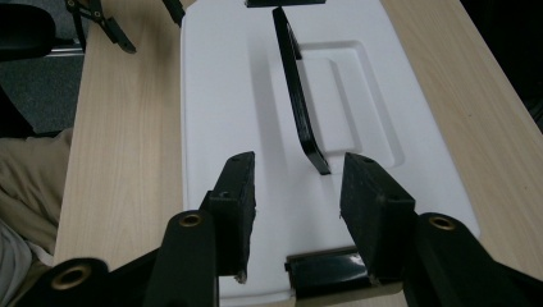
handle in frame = yes
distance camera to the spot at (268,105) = 19.5 centimetres
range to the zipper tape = not in frame
